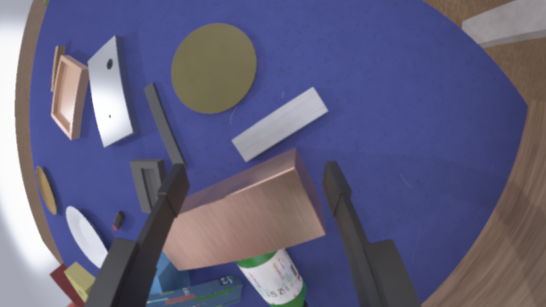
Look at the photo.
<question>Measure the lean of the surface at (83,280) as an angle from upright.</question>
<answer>About 0 deg.</answer>
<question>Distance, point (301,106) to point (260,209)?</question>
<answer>About 9 centimeters.</answer>
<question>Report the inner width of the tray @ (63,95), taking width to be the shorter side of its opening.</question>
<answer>About 9 centimeters.</answer>
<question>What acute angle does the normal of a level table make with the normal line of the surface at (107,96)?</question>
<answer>About 0 deg.</answer>
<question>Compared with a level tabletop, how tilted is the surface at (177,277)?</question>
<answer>About 90 deg.</answer>
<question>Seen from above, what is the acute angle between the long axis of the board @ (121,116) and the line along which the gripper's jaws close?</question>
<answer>About 75 deg.</answer>
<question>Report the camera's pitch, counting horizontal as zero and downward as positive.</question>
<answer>About 74 deg.</answer>
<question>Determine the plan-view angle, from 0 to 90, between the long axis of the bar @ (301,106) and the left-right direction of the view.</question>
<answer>About 33 deg.</answer>
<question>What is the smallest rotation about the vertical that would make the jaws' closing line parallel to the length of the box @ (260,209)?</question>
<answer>About 26 deg.</answer>
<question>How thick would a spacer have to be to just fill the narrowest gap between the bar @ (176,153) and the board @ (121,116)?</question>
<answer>About 3 centimeters.</answer>
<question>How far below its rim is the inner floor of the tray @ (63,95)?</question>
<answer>About 1 centimeter.</answer>
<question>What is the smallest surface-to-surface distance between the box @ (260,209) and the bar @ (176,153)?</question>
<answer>About 3 centimeters.</answer>
